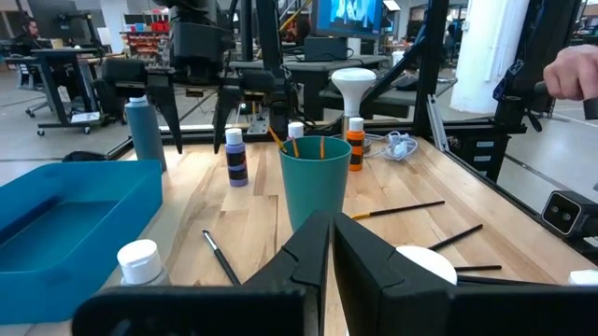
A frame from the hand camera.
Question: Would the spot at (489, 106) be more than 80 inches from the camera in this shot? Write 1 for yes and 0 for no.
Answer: 1

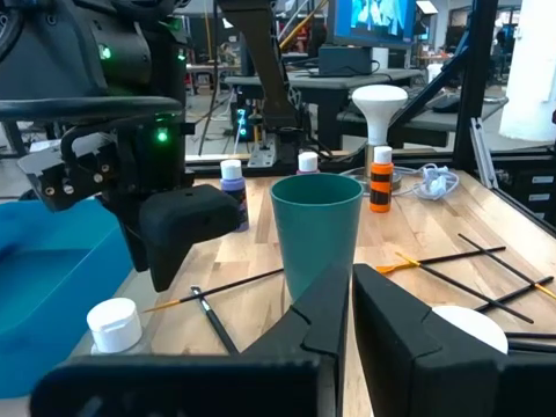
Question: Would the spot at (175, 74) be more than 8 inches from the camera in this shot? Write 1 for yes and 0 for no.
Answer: 1

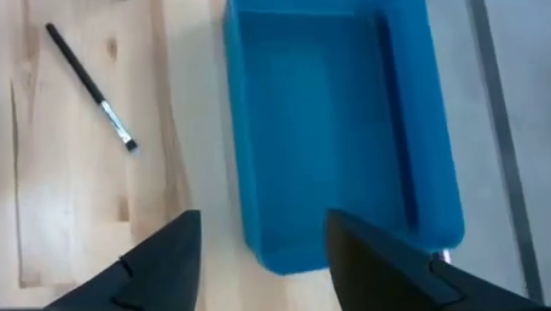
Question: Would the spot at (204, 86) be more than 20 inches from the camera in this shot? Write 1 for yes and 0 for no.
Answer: 0

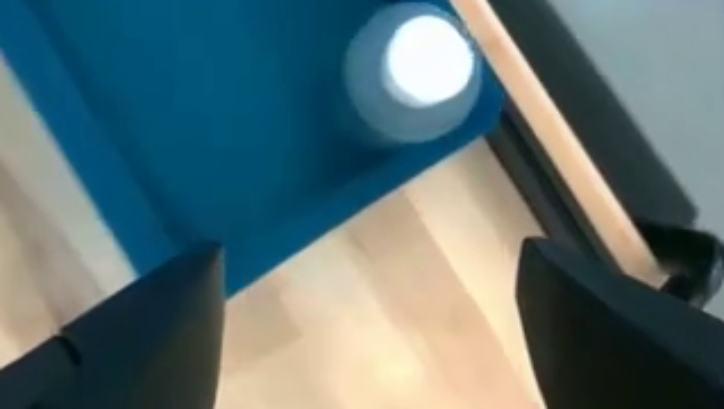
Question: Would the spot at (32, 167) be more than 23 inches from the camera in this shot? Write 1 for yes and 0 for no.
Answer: 0

